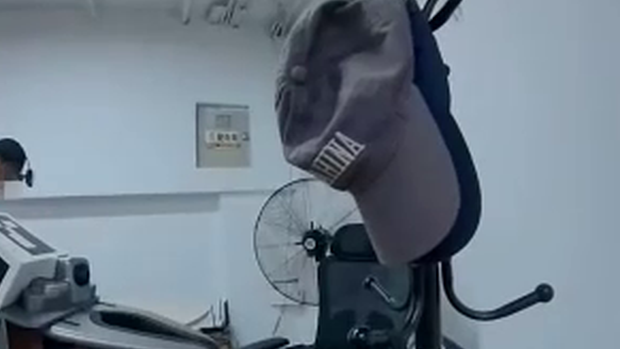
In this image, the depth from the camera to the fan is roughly 81 inches.
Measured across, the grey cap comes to 5 inches.
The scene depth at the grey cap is 10 inches.
